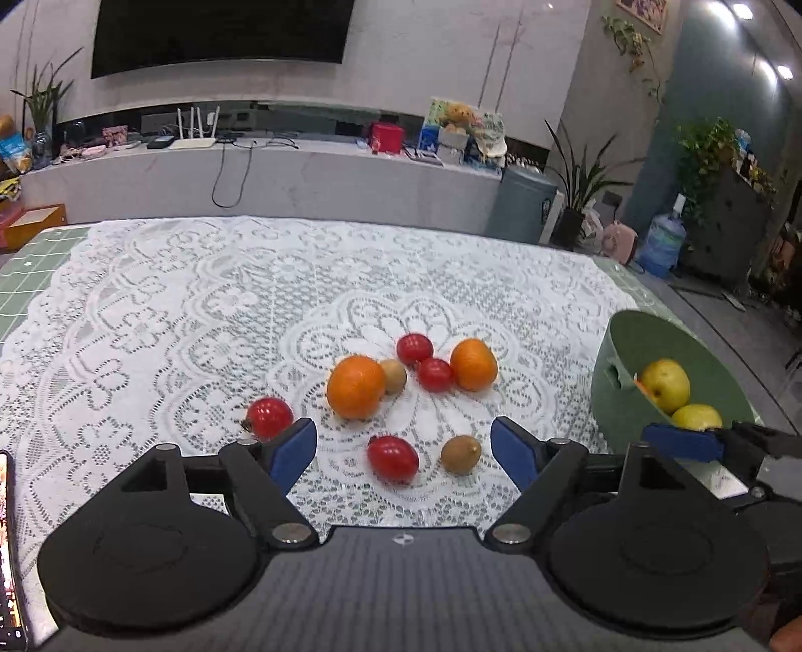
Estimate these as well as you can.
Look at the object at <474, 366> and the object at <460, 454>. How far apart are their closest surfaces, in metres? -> 0.063
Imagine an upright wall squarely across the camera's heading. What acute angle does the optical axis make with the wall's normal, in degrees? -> 36
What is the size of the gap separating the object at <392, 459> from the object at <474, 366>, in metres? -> 0.087
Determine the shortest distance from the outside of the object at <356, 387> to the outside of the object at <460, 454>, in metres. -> 0.052
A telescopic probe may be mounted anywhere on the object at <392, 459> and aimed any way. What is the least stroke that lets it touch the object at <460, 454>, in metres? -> 0.021
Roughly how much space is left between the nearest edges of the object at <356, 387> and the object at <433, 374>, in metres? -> 0.046
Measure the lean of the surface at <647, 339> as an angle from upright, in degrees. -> 20
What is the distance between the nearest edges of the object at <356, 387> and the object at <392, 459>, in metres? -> 0.019
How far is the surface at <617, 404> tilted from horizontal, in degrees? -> 74
